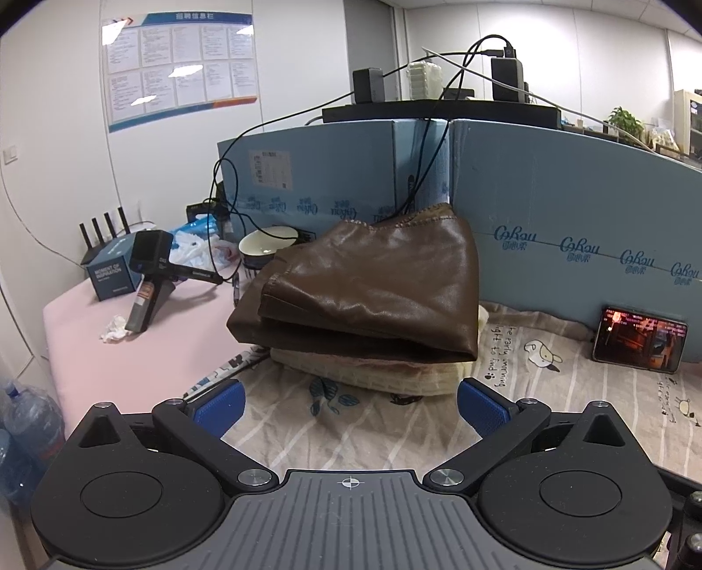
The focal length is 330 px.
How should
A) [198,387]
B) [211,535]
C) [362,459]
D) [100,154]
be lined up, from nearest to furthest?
1. [211,535]
2. [362,459]
3. [198,387]
4. [100,154]

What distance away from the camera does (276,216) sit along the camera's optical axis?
61.1cm

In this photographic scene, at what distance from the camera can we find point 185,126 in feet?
5.431

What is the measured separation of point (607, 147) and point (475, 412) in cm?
34.3

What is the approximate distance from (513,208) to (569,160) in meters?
0.092

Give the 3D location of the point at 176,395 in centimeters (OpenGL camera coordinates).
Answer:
(-22.2, -11.8, -35.7)

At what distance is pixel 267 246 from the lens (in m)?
0.561

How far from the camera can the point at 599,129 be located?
225.1cm

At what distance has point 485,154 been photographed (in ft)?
1.066

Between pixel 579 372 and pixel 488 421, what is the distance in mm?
316

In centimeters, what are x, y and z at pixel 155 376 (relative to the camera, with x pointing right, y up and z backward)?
(-27.2, -10.4, -38.6)

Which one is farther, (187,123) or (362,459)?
(187,123)

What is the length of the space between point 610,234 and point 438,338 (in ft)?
0.871

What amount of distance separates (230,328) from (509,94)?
0.439 m

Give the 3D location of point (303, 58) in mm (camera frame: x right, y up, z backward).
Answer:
(-414, 2053, -2180)

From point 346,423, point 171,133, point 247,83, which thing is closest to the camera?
point 346,423

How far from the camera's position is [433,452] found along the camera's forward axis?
0.267 m

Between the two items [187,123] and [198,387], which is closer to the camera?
[198,387]

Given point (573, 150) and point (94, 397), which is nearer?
point (573, 150)

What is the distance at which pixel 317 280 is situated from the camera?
29.2cm

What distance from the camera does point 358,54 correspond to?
2.652 metres

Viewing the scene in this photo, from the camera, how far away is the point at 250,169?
1.950 feet

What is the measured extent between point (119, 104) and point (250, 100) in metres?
0.991
